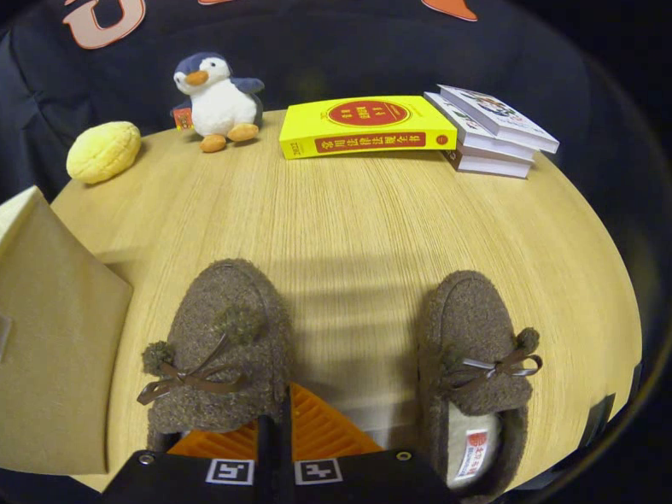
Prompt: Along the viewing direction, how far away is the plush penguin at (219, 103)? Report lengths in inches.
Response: 15.7

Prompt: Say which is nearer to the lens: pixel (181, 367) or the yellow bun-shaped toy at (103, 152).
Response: pixel (181, 367)

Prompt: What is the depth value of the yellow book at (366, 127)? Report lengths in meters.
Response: 0.375

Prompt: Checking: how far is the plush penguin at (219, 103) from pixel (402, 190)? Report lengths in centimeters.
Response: 35.2

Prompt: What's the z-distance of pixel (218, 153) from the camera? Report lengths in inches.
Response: 17.4

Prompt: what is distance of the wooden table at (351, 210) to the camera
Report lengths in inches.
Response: 13.2

